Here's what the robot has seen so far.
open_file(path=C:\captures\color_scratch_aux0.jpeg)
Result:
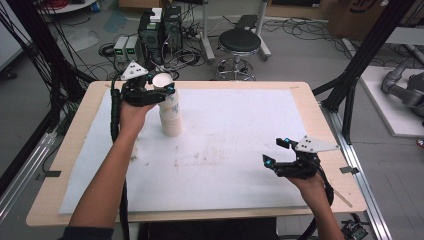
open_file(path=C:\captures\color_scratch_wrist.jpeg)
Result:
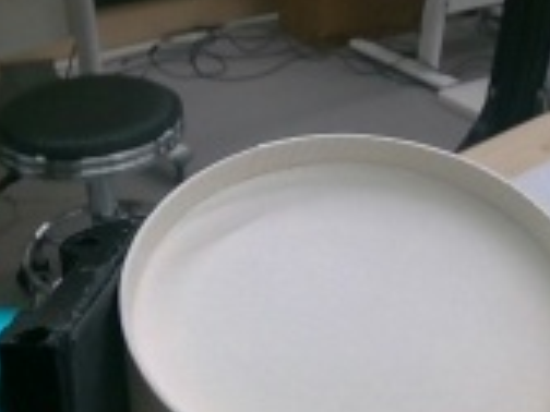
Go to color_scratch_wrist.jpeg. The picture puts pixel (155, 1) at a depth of 270 cm.
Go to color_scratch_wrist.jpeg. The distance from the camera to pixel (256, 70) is 249 cm.
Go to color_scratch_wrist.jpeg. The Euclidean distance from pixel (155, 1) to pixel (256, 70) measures 52 cm.
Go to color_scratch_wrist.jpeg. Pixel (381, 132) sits 209 cm from the camera.
